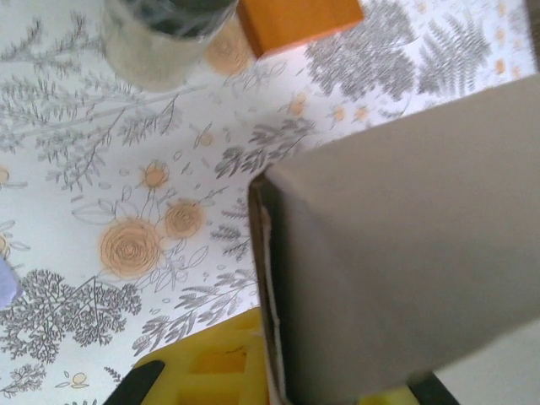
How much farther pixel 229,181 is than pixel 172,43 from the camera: 102 millimetres.
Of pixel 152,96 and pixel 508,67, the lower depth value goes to pixel 152,96.
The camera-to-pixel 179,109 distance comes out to 248 millimetres.
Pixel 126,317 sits 232 millimetres from the camera.
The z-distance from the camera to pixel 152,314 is 239 millimetres.
